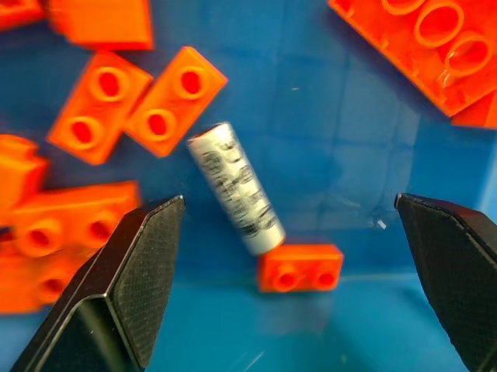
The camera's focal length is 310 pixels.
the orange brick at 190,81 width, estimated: 0.6 in
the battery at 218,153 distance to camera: 3.9 in
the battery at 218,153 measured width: 0.6 in
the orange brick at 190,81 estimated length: 1.3 in
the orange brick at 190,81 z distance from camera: 3.7 in
